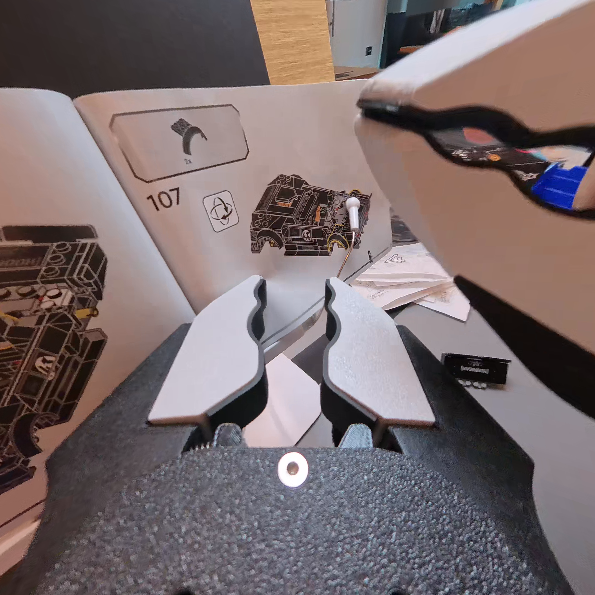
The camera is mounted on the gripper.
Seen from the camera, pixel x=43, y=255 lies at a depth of 7.4 cm.
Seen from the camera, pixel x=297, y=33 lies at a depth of 12.4 cm.
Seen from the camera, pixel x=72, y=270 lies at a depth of 7.9 cm.
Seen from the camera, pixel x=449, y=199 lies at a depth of 6.2 cm.
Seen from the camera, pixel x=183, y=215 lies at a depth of 10.5 cm.
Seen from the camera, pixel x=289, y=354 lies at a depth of 32.8 cm.
